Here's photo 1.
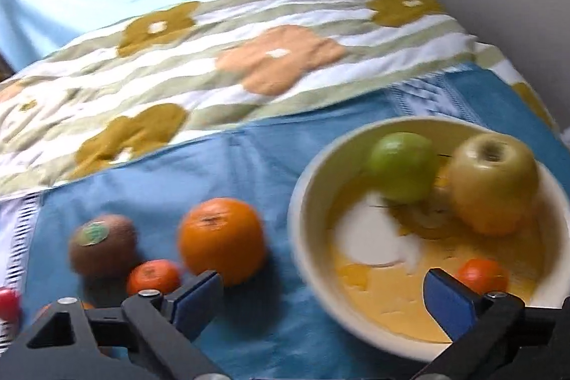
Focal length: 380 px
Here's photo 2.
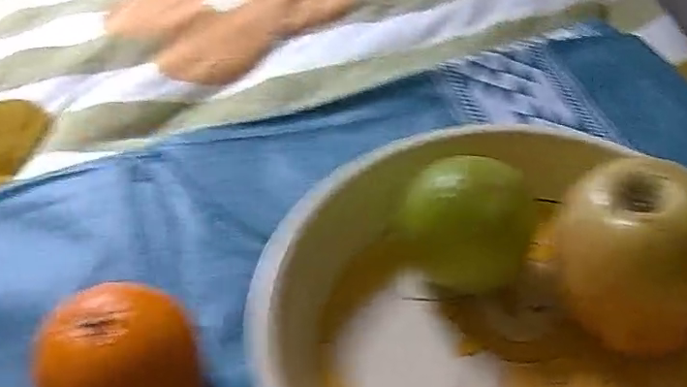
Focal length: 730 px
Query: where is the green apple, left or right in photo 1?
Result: right
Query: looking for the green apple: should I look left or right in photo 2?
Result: right
